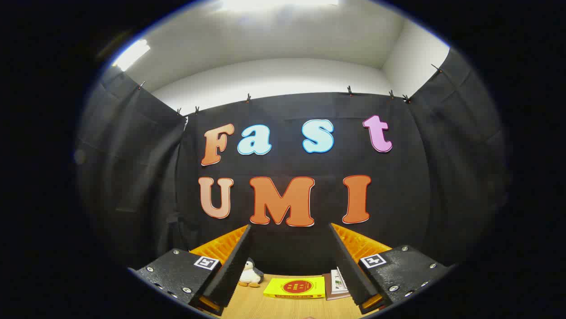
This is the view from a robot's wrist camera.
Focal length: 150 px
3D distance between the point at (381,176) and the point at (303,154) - 456 millimetres.
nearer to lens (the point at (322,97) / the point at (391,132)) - The point at (391,132).
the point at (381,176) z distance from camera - 666 millimetres.
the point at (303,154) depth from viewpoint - 803 millimetres.
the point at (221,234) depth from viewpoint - 792 millimetres.
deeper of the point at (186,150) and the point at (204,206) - The point at (186,150).
